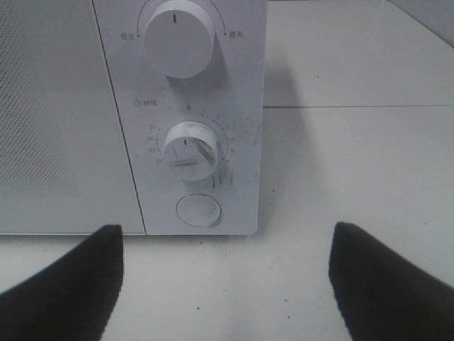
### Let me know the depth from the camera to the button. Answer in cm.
Looks like 28.0 centimeters.

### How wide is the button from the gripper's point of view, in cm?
Probably around 3.5 centimeters.

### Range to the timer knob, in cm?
I'd estimate 22.5 centimeters.

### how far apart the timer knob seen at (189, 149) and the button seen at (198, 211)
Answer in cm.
About 7.4 centimeters, straight-line.

